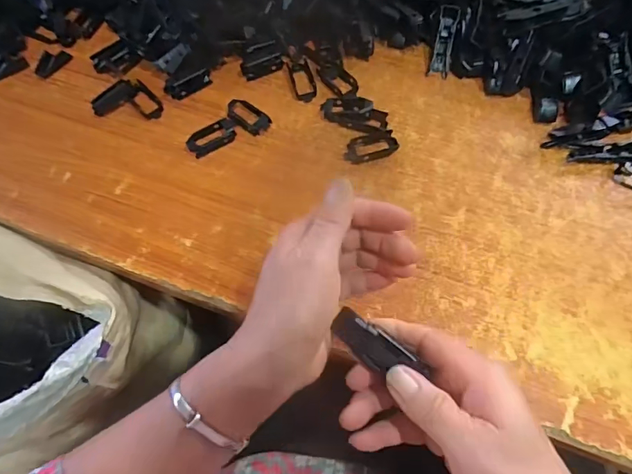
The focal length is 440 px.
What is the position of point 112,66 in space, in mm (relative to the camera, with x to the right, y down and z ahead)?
(-222, -187, 481)

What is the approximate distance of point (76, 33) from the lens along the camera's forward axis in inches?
19.85

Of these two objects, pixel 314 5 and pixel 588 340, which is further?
pixel 314 5

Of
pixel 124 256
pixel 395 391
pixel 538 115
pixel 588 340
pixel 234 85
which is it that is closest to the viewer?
pixel 395 391

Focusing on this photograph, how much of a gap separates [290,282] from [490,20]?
371mm

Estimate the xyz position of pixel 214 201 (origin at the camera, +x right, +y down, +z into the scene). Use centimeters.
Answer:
(-9.5, -3.3, 41.1)

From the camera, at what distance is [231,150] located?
432mm

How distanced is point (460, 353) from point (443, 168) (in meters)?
0.21

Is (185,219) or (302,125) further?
(302,125)

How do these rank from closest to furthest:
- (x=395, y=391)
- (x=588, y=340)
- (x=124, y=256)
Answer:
1. (x=395, y=391)
2. (x=588, y=340)
3. (x=124, y=256)

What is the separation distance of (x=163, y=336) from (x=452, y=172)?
338mm

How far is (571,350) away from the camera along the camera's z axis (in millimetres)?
336

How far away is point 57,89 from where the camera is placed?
0.48 metres

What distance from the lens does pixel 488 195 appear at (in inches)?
15.67

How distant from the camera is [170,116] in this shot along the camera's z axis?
1.489 feet

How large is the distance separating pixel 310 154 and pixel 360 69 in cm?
11.8

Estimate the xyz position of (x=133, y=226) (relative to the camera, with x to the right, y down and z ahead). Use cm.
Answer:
(-16.6, -0.9, 40.0)

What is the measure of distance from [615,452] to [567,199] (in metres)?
0.20

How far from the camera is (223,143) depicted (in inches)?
17.04

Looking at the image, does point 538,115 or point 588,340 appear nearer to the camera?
point 588,340

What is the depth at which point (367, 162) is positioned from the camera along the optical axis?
0.42 m

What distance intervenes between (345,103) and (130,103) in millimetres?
225

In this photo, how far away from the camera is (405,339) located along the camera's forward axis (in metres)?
0.28
